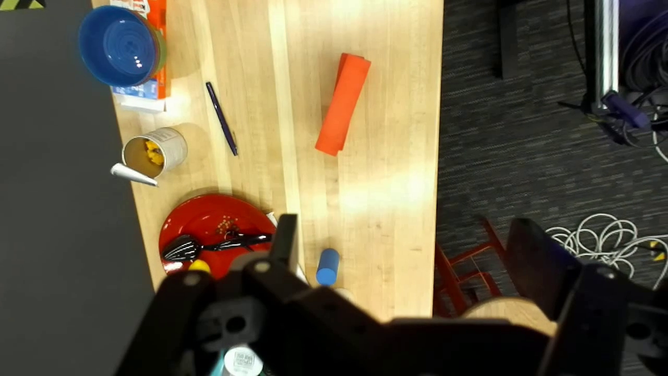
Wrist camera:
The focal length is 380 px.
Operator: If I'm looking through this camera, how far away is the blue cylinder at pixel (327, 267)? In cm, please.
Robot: 70.8 cm.
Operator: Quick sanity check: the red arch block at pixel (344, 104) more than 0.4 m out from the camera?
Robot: Yes.
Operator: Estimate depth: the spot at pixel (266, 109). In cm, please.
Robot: 69.8 cm.
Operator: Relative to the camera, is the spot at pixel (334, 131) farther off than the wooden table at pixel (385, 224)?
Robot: No.
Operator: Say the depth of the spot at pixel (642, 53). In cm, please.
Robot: 67.0 cm.
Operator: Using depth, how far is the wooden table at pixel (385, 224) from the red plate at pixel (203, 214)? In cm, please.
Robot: 36.0 cm.
